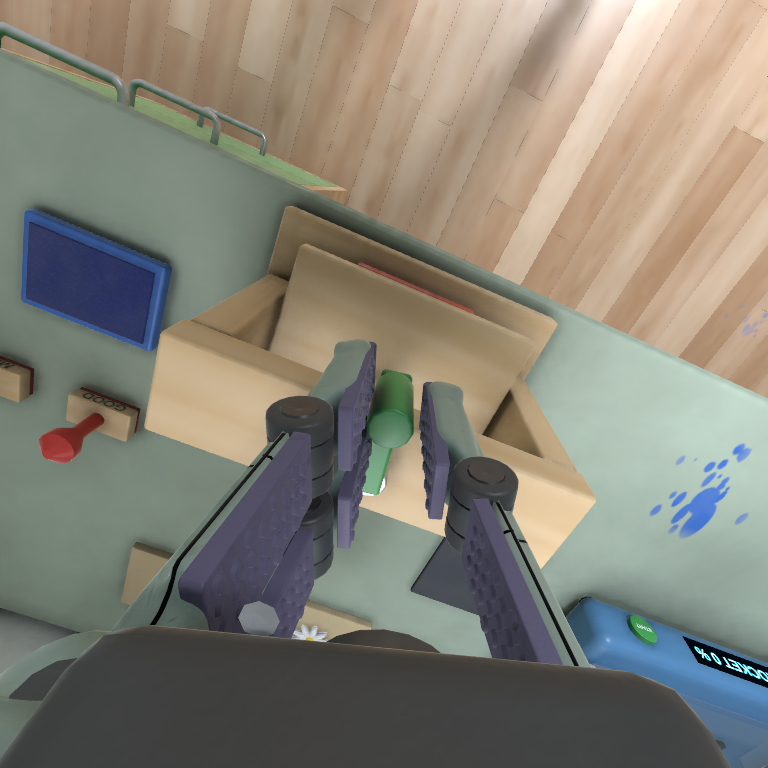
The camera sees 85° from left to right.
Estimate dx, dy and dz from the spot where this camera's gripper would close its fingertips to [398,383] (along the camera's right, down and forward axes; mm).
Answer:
(1, -14, 11)

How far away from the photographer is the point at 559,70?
837 millimetres

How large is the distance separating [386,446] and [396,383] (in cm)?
2.3

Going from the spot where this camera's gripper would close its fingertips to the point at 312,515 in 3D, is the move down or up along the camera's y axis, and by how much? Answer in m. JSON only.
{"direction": "down", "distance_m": 0.017}

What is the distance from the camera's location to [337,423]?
106 mm

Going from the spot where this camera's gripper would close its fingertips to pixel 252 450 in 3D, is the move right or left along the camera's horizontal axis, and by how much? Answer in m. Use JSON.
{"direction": "left", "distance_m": 0.062}

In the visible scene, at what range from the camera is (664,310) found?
1.02 metres

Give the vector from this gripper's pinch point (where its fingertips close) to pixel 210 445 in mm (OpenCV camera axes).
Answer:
(-81, 14, 55)

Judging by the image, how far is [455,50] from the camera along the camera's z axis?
834 millimetres

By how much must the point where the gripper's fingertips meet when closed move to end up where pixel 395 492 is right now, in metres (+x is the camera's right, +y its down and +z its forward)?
(0.002, 0.036, 0.059)

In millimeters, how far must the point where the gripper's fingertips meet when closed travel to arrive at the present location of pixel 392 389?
14

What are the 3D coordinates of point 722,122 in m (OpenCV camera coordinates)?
(0.693, -0.536, 0.856)

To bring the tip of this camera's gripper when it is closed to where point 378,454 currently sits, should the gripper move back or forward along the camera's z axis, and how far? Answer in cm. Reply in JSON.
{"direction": "forward", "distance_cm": 3.6}

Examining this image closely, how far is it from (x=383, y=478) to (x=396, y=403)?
56mm

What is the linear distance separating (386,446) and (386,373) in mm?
31

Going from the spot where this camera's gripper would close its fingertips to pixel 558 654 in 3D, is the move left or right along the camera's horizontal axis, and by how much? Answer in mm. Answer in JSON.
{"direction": "right", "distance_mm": 21}

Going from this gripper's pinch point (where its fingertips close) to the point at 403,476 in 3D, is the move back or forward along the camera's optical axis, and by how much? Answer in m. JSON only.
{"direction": "forward", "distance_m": 0.055}

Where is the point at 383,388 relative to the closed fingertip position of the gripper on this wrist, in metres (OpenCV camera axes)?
(-0.004, -0.012, 0.008)

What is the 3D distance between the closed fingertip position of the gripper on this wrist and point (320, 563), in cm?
4.6

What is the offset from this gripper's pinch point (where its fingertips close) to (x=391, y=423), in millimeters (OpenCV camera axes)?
(-1, -2, -4)
